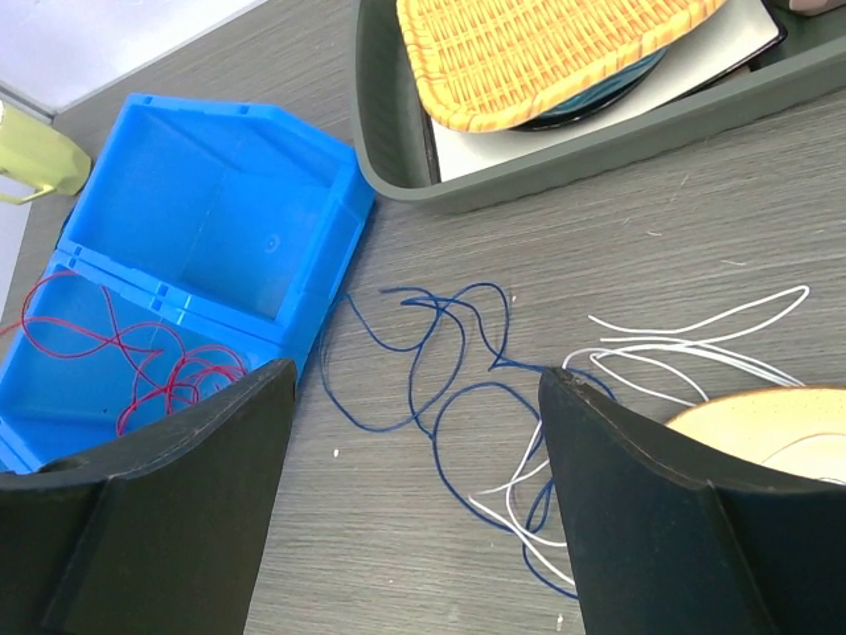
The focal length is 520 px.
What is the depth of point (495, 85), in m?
0.316
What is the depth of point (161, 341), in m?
0.510
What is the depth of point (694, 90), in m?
0.292
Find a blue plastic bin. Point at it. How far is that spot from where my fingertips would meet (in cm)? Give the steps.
Where the fingertips would meet: pixel (415, 379), depth ≈ 14.9 cm
Blue plastic bin: pixel (228, 211), depth ≈ 51.8 cm
Ahead = object depth − fingertip depth = 51.8 − 14.9 = 36.9 cm
Right of the fingertips ≈ -19.5 cm
Down from the fingertips ≈ -12.4 cm
Total distance = √(ahead² + right² + down²) = √(36.9² + (-19.5)² + (-12.4)²) = 43.5 cm
